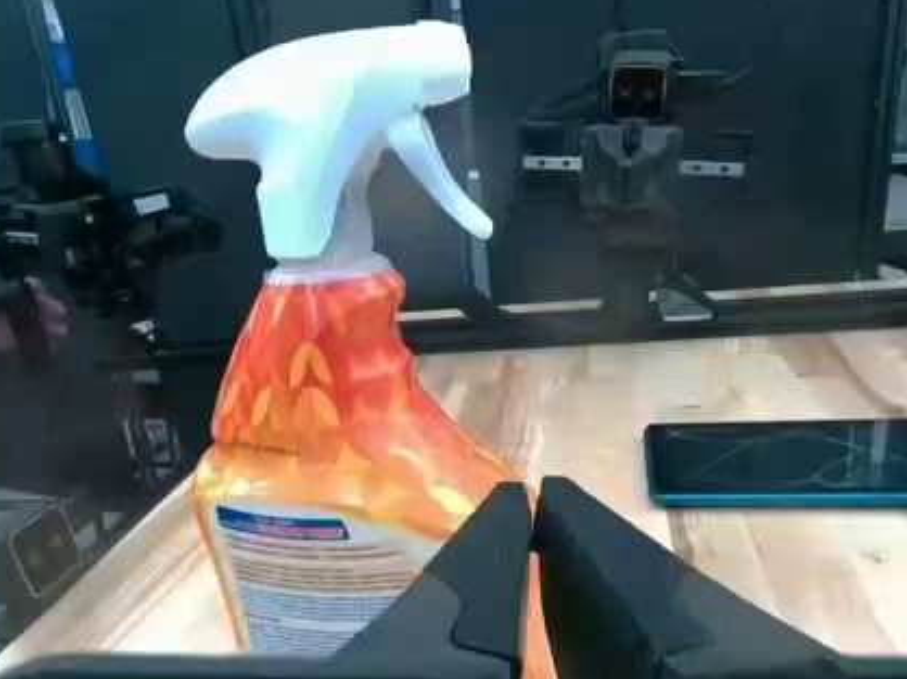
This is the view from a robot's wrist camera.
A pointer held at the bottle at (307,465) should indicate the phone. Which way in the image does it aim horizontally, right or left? right
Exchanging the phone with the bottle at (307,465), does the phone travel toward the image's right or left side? left
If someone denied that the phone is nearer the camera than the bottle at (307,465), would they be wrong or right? right
